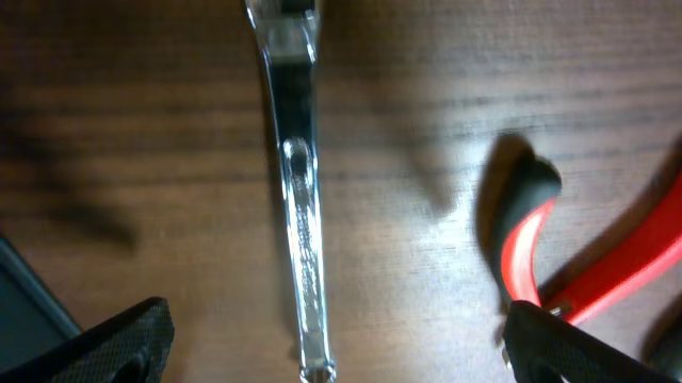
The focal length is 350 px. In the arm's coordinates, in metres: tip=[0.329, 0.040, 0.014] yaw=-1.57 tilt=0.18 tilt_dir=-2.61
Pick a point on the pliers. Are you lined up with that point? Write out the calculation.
Pliers: pixel (518, 251)
Spot straight below the gripper: (331, 255)
Gap right in the image ≈ 0.055 m
Gap up in the image ≈ 0.009 m
Image right, in the arm's axes = (cos(yaw), sin(yaw)) = (cos(-1.57), sin(-1.57)) = (0.001, -1.000)
Image up, in the arm's axes = (-sin(yaw), cos(yaw)) = (1.000, 0.001)
Move = gap right × image right + gap up × image up = 0.055 × (0.001, -1.000) + 0.009 × (1.000, 0.001) = (0.009, -0.055) m
Target = tip + move = (0.329, 0.040) + (0.009, -0.055) = (0.338, -0.015) m
Length of the move = √(0.009² + (-0.055)²) = 0.056 m
Lined up (within 0.02 m)? 0.056 ≥ 0.02, so no
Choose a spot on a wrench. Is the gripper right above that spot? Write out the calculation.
Wrench: pixel (298, 213)
Spot straight below the gripper: (331, 255)
Gap right in the image ≈ -0.009 m
Gap up in the image ≈ 0.022 m
Image right, in the arm's axes = (cos(yaw), sin(yaw)) = (cos(-1.57), sin(-1.57)) = (0.001, -1.000)
Image up, in the arm's axes = (-sin(yaw), cos(yaw)) = (1.000, 0.001)
Move = gap right × image right + gap up × image up = -0.009 × (0.001, -1.000) + 0.022 × (1.000, 0.001) = (0.022, 0.009) m
Target = tip + move = (0.329, 0.040) + (0.022, 0.009) = (0.351, 0.049) m
Length of the move = √(0.022² + 0.009²) = 0.024 m
Lined up (within 0.02 m)? 0.024 ≥ 0.02, so no
